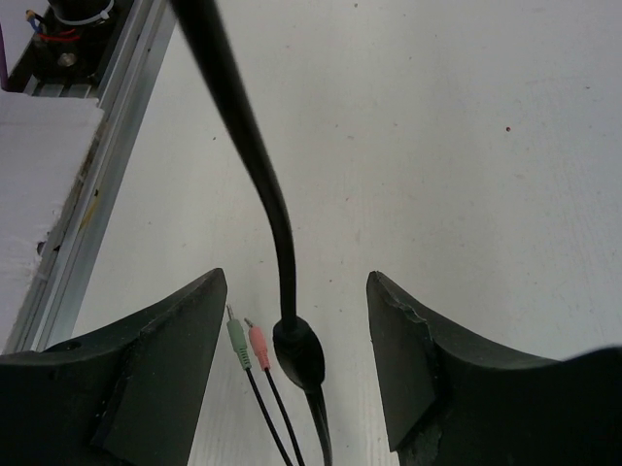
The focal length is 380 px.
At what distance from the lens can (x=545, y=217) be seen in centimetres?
30.8

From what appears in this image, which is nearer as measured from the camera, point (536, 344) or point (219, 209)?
point (536, 344)

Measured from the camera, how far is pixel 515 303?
27.7cm

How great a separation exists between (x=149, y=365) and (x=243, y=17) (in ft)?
1.505

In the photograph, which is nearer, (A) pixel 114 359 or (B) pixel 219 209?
(A) pixel 114 359

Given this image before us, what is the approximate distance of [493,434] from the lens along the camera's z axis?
0.061 m

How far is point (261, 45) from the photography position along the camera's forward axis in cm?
41.5

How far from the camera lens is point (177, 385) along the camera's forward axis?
98 mm

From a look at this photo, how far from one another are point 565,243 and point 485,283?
77mm

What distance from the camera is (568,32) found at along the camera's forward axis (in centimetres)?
40.8

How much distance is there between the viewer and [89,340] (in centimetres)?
8.0

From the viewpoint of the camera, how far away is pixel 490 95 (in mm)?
370

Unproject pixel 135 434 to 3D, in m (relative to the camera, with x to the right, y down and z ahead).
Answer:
(-0.035, 0.039, 0.074)

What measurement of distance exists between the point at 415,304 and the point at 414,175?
23.9 centimetres

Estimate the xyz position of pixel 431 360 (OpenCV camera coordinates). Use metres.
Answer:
(0.025, 0.026, 0.080)

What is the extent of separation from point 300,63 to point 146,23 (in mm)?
216

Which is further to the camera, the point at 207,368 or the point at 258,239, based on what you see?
the point at 258,239

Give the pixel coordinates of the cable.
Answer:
[279, 228]
